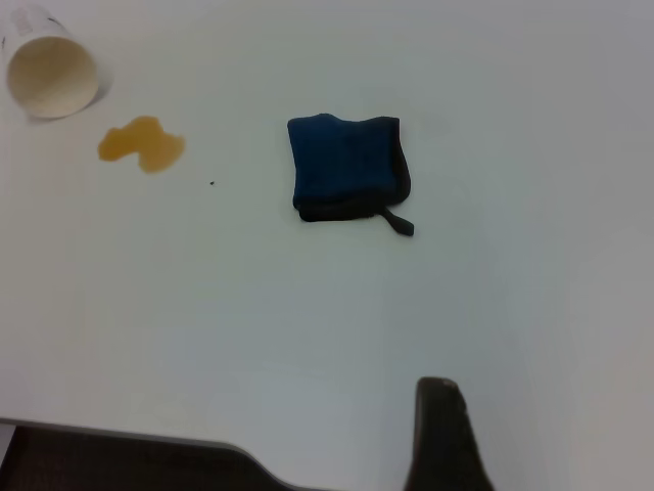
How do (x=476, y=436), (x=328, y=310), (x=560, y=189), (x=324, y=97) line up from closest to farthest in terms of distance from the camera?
(x=476, y=436), (x=328, y=310), (x=560, y=189), (x=324, y=97)

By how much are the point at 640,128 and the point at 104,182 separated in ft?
1.702

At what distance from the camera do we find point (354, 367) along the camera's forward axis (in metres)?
0.491

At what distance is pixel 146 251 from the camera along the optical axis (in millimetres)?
559

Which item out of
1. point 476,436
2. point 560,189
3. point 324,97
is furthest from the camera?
point 324,97

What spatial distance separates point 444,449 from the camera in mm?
98

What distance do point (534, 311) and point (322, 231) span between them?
0.192m

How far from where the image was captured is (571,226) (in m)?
0.549

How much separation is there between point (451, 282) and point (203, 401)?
0.224 metres

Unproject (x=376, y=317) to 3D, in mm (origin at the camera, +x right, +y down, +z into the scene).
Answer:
(45, 55, 512)

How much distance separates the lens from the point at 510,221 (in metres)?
0.555

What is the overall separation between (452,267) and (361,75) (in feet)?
0.823

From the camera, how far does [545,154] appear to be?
1.947 feet

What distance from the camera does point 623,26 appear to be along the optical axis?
2.241 feet

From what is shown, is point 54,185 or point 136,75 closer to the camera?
point 54,185

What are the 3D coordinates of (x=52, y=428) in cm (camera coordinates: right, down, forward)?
(-20.5, 13.6, 48.0)

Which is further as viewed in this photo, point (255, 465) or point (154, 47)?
point (154, 47)

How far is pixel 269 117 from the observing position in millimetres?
639

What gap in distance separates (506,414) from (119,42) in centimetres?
56.9

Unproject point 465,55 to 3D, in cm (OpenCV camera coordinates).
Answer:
(15.5, -21.0, 67.3)

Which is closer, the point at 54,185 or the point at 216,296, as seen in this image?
the point at 216,296

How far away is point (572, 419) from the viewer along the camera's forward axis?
461mm

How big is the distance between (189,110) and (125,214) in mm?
138
